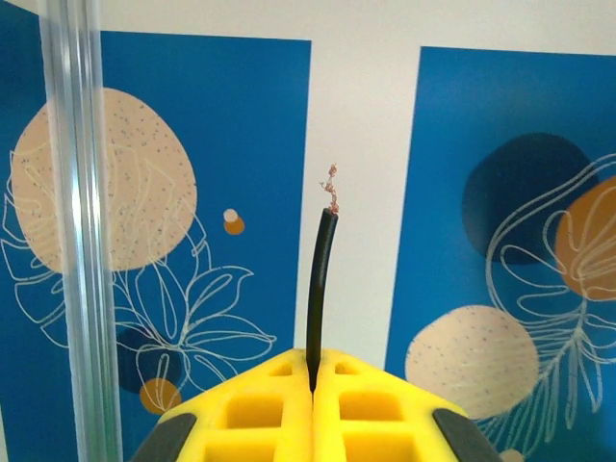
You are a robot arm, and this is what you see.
How much further away from here is the point at (74,383) than the point at (518,59)? about 8.0 cm
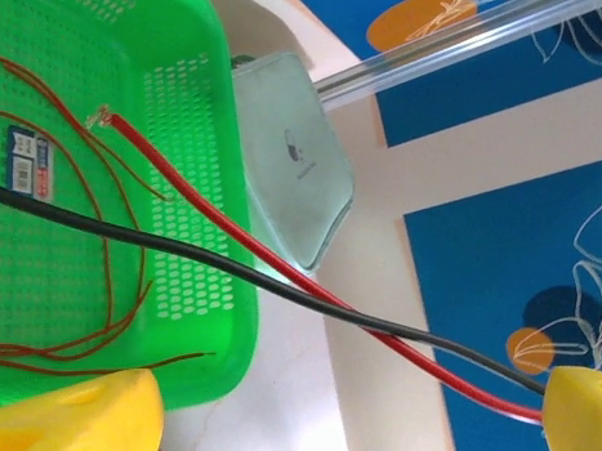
How much further away from here is the point at (557,315) than the point at (102,431)? about 57.8 cm
